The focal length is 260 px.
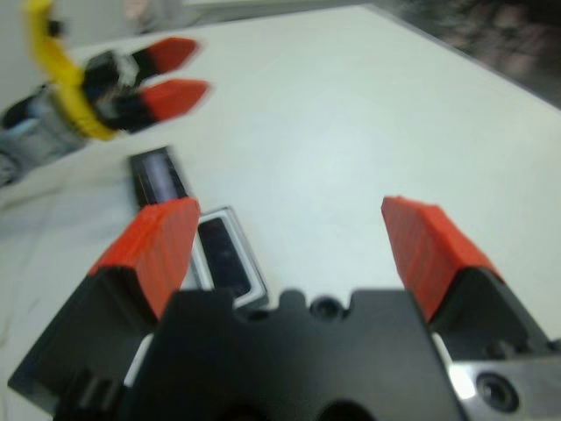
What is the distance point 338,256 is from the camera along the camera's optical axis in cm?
24.8

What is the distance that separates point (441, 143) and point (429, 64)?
266 mm

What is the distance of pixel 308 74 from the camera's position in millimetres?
481

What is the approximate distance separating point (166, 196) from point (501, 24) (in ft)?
9.649

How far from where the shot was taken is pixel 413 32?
62.2 cm

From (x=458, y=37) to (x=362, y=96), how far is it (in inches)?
105.26

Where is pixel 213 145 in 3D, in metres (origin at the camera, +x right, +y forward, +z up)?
(-0.102, 0.353, 0.110)

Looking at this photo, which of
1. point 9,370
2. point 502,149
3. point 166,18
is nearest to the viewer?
point 9,370

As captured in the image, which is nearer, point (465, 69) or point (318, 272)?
point (318, 272)

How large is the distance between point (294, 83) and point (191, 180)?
27.7 centimetres

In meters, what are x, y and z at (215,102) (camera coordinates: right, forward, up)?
(-0.119, 0.422, 0.202)

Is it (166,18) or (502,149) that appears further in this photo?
(166,18)

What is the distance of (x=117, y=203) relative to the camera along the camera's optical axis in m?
0.288

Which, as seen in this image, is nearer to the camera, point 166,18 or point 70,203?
point 70,203

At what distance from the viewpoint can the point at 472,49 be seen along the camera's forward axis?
221.0 centimetres

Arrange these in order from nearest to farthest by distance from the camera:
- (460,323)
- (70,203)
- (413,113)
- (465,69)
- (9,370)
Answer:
(460,323), (9,370), (70,203), (413,113), (465,69)

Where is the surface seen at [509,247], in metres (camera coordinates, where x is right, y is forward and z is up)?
(0.217, 0.256, -0.020)

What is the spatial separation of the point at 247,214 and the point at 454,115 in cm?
36.2

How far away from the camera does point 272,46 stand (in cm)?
56.5

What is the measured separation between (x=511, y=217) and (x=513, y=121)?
0.711 feet

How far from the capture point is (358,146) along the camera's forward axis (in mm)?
353

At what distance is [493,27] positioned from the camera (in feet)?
6.692

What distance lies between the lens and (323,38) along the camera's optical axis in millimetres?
595
